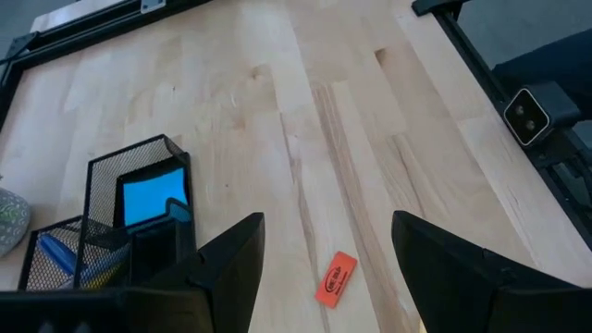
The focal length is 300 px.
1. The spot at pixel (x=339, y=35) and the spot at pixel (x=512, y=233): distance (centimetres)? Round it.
Around 32 centimetres, point to point.
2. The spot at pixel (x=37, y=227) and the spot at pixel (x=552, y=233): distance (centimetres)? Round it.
Around 59 centimetres, point to point.
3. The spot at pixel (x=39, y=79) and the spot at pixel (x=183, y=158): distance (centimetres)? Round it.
Around 42 centimetres, point to point.
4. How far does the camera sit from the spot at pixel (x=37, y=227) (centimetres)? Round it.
It's about 40 centimetres away.
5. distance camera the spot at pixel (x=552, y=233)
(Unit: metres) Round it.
Roughly 0.26 metres from the viewpoint.
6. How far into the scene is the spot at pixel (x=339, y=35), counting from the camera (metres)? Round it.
0.43 metres from the camera.
